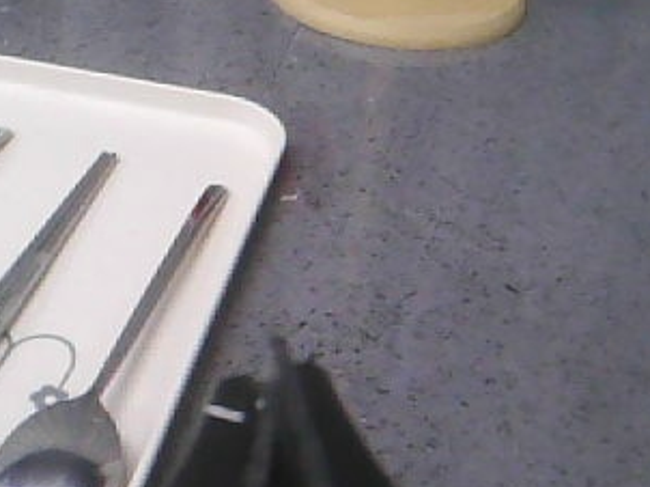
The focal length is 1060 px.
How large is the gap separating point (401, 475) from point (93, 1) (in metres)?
0.351

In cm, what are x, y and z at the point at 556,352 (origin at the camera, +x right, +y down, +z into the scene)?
(7.8, 3.7, 37.2)

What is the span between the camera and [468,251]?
0.415 meters

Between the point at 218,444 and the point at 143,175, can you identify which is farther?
the point at 143,175

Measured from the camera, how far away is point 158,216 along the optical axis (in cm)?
41.1

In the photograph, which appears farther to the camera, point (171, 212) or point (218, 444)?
point (171, 212)

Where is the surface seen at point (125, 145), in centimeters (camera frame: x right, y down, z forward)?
(-8.5, -4.2, 44.8)

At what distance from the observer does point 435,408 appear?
0.344 meters

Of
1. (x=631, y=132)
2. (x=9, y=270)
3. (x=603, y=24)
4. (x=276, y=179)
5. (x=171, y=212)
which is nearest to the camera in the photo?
(x=9, y=270)

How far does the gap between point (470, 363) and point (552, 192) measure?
4.71 inches

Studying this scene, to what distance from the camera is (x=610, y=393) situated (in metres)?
0.358

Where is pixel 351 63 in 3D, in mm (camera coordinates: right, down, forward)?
(14, -92, 537)

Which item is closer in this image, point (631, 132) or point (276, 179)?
point (276, 179)

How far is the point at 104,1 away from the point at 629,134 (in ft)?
0.929

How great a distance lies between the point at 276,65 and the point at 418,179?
0.381 feet

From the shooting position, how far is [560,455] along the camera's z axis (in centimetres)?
33.4

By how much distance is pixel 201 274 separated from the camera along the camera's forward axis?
0.384 metres

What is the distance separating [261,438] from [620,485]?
0.252 meters

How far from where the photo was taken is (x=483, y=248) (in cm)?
41.6

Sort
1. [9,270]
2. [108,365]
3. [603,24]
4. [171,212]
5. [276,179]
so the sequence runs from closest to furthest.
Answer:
[108,365] → [9,270] → [171,212] → [276,179] → [603,24]

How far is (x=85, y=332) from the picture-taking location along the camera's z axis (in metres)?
0.354

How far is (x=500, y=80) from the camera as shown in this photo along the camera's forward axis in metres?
0.537

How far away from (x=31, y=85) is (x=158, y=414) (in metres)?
0.212
